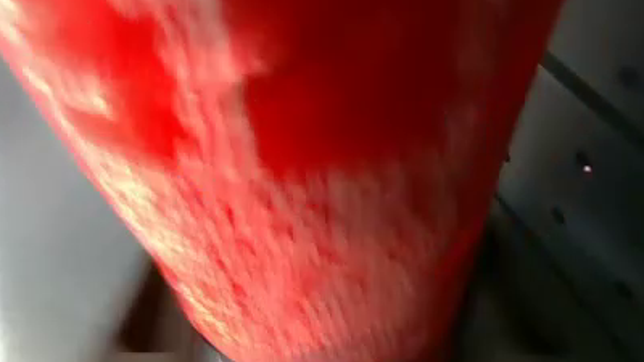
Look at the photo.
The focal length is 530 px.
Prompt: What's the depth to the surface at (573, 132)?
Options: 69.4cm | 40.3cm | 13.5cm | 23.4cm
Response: 13.5cm

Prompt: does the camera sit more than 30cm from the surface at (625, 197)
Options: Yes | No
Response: No

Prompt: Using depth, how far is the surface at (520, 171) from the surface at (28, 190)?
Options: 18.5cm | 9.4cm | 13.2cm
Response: 18.5cm

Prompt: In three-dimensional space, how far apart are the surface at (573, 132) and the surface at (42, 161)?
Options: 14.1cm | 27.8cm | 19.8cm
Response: 19.8cm

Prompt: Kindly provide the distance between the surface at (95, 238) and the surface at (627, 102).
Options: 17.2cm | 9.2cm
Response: 17.2cm

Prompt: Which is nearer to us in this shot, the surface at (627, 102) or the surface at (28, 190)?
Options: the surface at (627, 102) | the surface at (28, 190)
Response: the surface at (627, 102)

